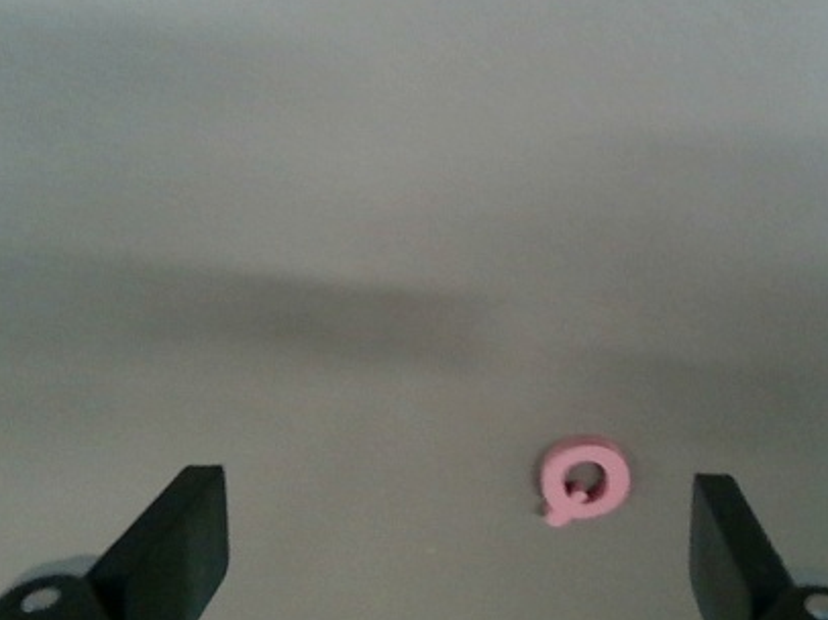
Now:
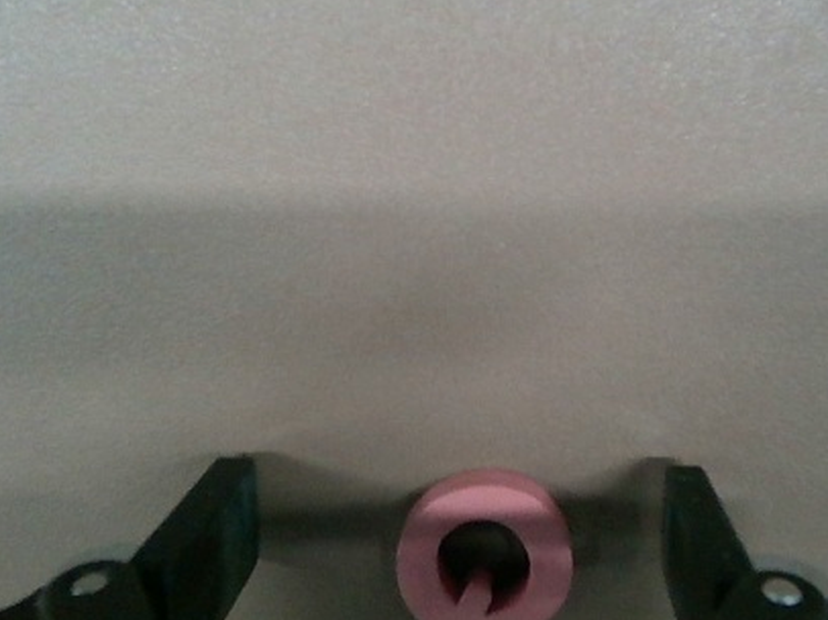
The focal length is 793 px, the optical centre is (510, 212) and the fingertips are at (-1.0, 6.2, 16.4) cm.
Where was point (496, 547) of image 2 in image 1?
[589, 472]
